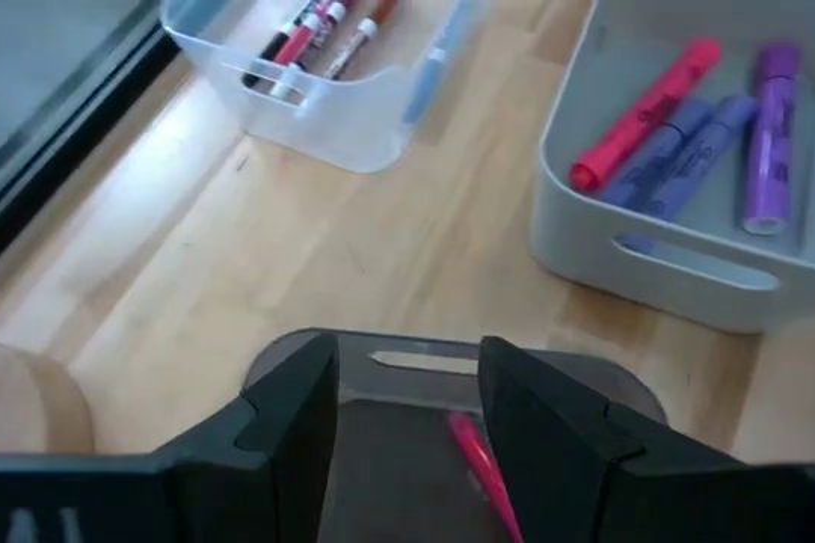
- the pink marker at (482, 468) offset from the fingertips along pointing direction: 80 mm
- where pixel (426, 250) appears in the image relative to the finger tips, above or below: Above
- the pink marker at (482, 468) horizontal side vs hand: Right
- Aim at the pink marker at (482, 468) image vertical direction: Down
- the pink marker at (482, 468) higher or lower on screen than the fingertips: Lower
